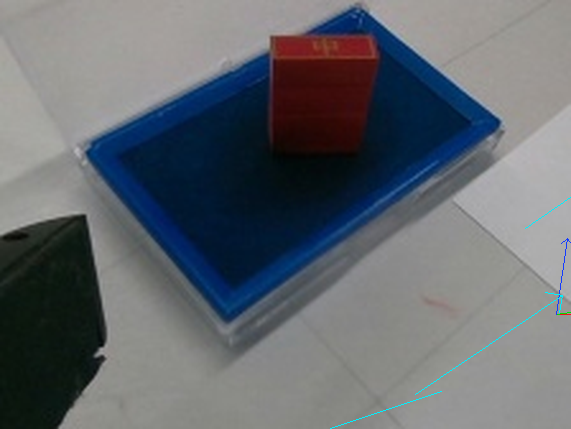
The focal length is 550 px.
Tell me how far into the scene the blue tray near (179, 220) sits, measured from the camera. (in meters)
About 0.181 m.

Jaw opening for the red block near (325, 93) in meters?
About 0.033 m.

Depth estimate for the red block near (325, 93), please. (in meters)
About 0.180 m.

